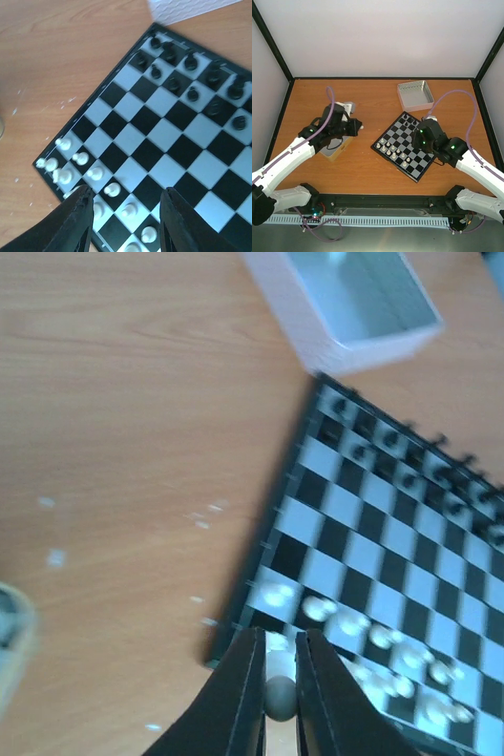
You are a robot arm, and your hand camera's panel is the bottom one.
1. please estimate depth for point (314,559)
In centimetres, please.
Point (314,559) appears at a camera distance of 32.2 cm.
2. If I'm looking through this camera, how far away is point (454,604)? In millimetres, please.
The range from the camera to point (454,604) is 361 mm.
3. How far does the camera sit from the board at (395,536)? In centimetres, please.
The range from the camera to the board at (395,536) is 36.1 cm.
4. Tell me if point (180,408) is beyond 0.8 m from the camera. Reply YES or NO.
NO
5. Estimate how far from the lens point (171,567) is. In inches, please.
Point (171,567) is at a depth of 11.6 in.
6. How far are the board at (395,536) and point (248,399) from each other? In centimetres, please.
As the crow flies, the board at (395,536) to point (248,399) is 18.0 cm.
